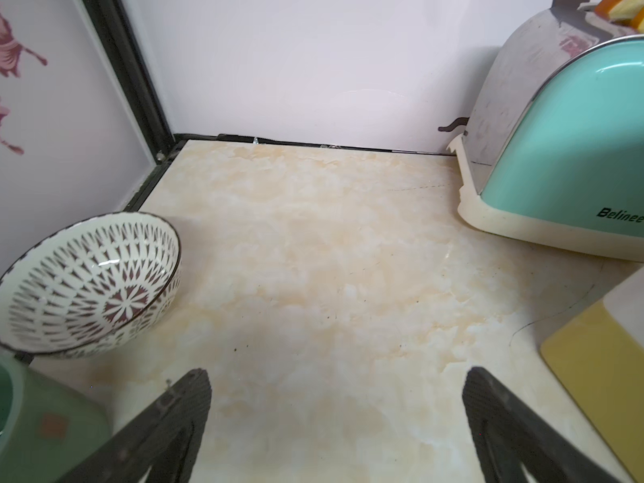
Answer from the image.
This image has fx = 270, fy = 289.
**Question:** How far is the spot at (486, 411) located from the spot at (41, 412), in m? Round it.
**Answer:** approx 0.20 metres

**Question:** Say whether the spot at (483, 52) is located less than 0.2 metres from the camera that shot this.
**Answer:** No

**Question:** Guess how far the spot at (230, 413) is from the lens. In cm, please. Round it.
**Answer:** I'd say 19 centimetres.

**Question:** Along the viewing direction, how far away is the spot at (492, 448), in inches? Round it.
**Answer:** Maybe 3 inches.

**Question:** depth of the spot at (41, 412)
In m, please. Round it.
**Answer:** Maybe 0.14 metres.

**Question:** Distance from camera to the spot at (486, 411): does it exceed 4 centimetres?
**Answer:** Yes

